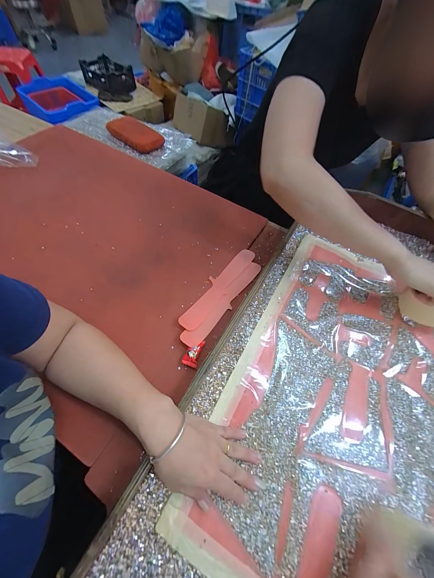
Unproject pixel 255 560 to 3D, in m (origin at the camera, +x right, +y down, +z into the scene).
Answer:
(0.046, 0.320, 0.251)

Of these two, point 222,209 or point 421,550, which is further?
point 222,209

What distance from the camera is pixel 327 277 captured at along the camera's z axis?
17.90 inches

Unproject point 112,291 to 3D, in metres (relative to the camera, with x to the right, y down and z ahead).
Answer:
(-0.212, 0.005, 0.434)

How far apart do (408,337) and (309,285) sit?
0.660 feet

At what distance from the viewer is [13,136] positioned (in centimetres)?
70.5

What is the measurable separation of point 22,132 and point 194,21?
78.23 inches

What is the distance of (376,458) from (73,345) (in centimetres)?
45.7

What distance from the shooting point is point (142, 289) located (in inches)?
17.36

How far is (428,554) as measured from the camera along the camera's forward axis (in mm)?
229

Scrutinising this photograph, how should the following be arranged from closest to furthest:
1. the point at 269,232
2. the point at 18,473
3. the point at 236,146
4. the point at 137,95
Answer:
the point at 18,473, the point at 269,232, the point at 236,146, the point at 137,95

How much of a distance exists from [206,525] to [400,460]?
0.287 meters

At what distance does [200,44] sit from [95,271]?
2.166 meters

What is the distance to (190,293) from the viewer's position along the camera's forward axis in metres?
0.439

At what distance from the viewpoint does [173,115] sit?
193.6 centimetres

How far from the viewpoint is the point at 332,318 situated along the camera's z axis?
0.414 meters

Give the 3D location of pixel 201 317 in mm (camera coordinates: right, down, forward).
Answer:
(-30, 55, 408)

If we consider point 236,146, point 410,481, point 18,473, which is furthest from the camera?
point 236,146

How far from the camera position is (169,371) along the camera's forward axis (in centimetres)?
36.4

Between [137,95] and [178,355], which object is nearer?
[178,355]

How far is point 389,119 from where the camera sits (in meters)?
0.520

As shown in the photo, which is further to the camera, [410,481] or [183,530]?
[410,481]

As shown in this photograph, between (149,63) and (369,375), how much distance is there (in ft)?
8.518
